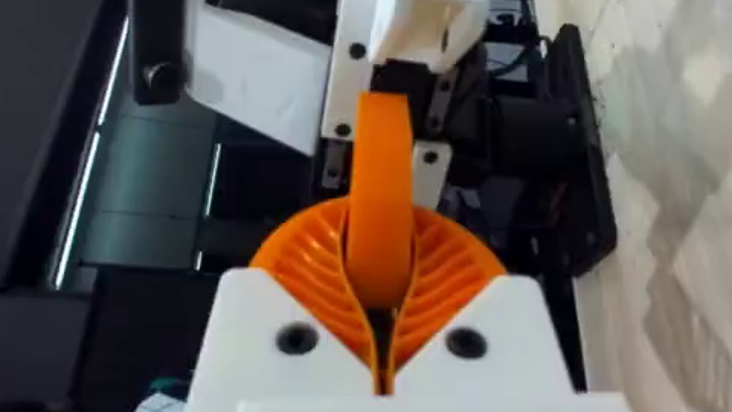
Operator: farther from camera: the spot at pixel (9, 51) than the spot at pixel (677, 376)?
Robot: yes
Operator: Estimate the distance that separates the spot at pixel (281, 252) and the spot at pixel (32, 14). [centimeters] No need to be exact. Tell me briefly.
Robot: About 321 centimeters apart.
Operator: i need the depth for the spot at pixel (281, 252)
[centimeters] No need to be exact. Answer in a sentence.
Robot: I'd estimate 16 centimeters.
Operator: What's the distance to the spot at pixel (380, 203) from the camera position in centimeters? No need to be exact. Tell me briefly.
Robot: Somewhere near 15 centimeters.
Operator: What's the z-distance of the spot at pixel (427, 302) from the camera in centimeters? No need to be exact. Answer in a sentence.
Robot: The spot at pixel (427, 302) sits about 14 centimeters away.
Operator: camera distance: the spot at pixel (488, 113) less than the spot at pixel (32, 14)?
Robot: yes
